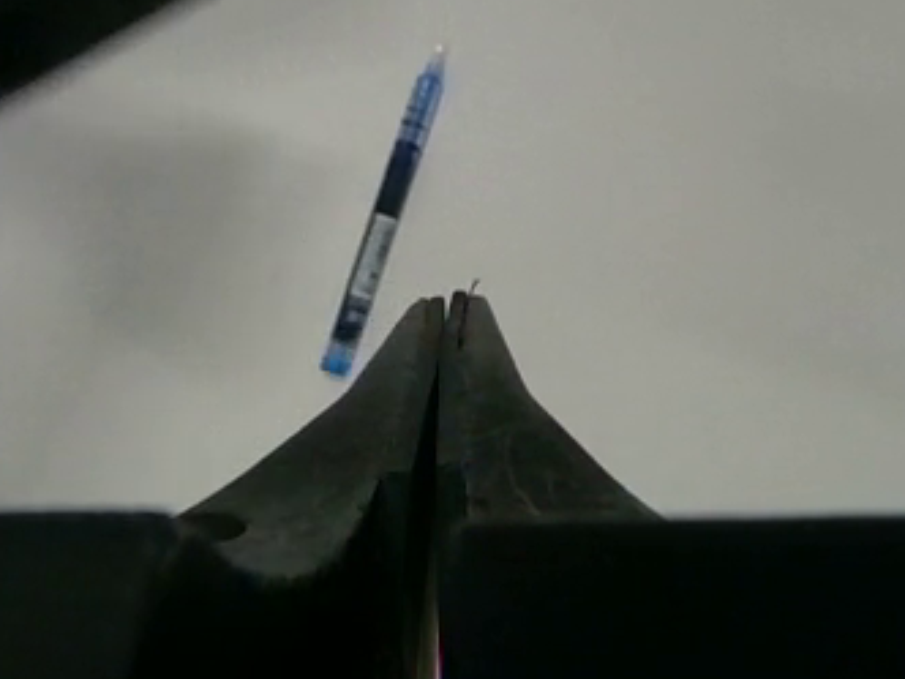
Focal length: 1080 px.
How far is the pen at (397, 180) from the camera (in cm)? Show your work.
Actual span ≈ 12.2 cm
Endpoints: (334, 373), (440, 50)
Span in pixels = sqrt((440 - 334)^2 + (373 - 50)^2) = 340 px
Distance from the camera = focal length * actual span / span in pixels = 1080 * 12.2 / 340 = 38.8 cm
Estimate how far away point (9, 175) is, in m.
0.507
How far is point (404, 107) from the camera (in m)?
0.395
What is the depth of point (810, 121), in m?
0.315
